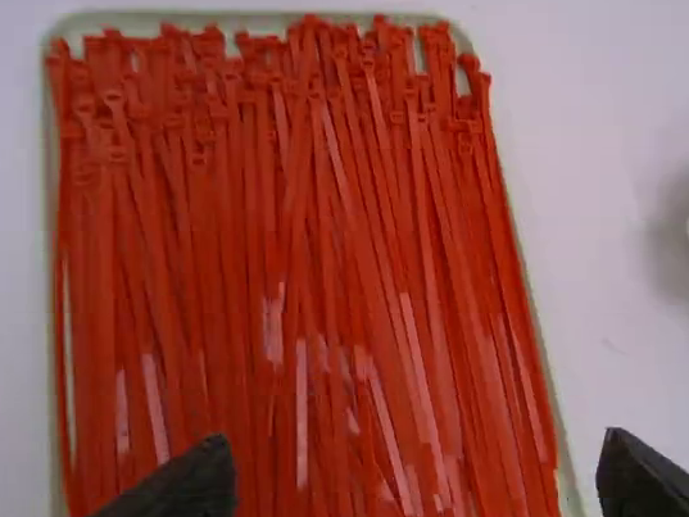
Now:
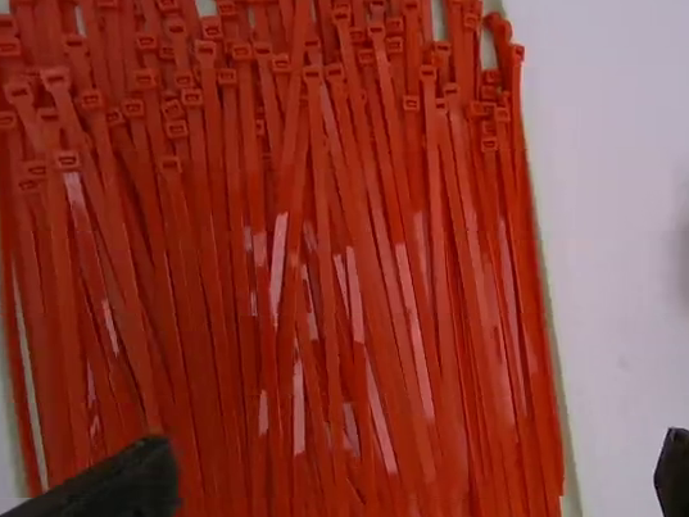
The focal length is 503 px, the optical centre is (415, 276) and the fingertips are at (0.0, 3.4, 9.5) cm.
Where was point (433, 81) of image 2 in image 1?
[415, 101]
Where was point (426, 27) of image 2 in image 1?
[409, 64]
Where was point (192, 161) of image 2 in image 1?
[217, 161]
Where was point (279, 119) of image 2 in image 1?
[287, 130]
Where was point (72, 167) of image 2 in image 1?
[121, 162]
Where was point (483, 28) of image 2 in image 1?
[457, 65]
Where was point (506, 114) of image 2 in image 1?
[479, 127]
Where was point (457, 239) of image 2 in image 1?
[443, 232]
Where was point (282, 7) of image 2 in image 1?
[292, 49]
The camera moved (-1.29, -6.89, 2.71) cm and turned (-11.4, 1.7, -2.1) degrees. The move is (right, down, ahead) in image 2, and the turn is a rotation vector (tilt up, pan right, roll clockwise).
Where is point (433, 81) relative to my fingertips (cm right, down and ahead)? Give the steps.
Same point in image 1: (415, 101)
Lens distortion: small
With the camera's turn undone = (415, 101) rotated by (11.4, -1.7, 2.1) degrees = (408, -21)
Parallax in y = -21 - 81 = -102 px
Pixels from centre = -21 - 276 = -297 px
Depth = (focal length * move down - pixels from centre * move ahead) / parallax = (503 * (-6.89) - (-297) * 2.71) / (-102) = (-3465.67 - (-804.87)) / (-102) = -2660.8 / (-102) = 26.1 cm
Right of the camera = (x - centre x) * depth / focal length = (433 - 415) * 26.1 / 503 = 0.9 cm
Down from the camera = (y - centre y) * depth / focal length = (81 - 276) * 26.1 / 503 = -10.1 cm
From the fingertips = (right, down, depth) - fingertips = (0.9, -10.1, 26.1) - (0.0, 3.4, 9.5) = (0.9, -13.5, 16.6) cm
Is that point where the fingertips would close? no
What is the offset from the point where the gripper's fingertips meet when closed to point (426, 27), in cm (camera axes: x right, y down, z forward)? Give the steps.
Same point in image 1: (409, 64)
Lens distortion: small
With the camera's turn undone = (409, 64) rotated by (11.4, -1.7, 2.1) degrees = (403, -67)
Parallax in y = -67 - 27 = -94 px
Pixels from centre = -67 - 276 = -343 px
Depth = (focal length * move down - pixels from centre * move ahead) / parallax = (503 * (-6.89) - (-343) * 2.71) / (-94) = (-3465.67 - (-929.53)) / (-94) = -2536.14 / (-94) = 27.0 cm
Right of the camera = (x - centre x) * depth / focal length = (426 - 415) * 27.0 / 503 = 0.6 cm
Down from the camera = (y - centre y) * depth / focal length = (27 - 276) * 27.0 / 503 = -13.4 cm
From the fingertips = (right, down, depth) - fingertips = (0.6, -13.4, 27.0) - (0.0, 3.4, 9.5) = (0.6, -16.8, 17.5) cm
Is that point where the fingertips would close? no
